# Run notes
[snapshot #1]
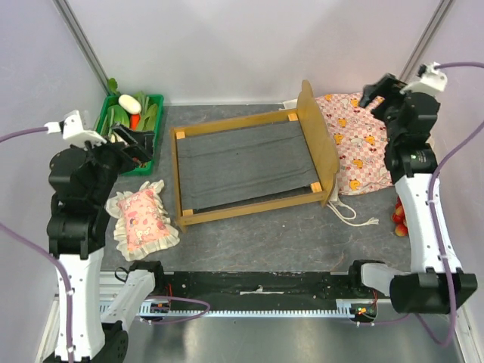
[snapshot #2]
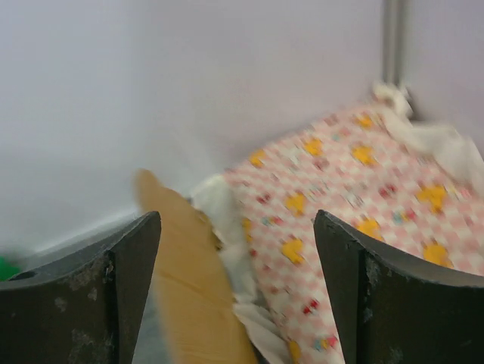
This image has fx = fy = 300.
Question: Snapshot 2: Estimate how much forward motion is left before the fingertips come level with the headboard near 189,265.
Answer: 0.068 meters

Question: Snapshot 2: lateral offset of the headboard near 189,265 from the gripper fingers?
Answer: 0.058 meters left

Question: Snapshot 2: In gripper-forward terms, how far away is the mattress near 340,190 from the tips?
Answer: 0.220 meters

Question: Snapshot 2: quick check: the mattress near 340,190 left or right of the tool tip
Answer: right

